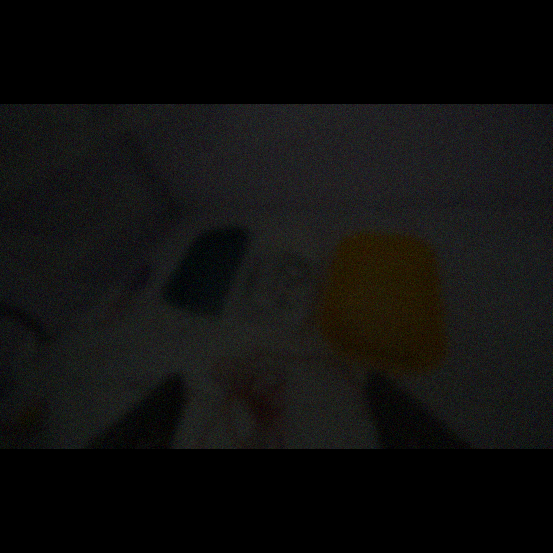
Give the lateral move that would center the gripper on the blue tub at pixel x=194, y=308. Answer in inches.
left by 6.2
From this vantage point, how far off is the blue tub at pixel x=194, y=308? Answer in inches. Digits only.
15.6
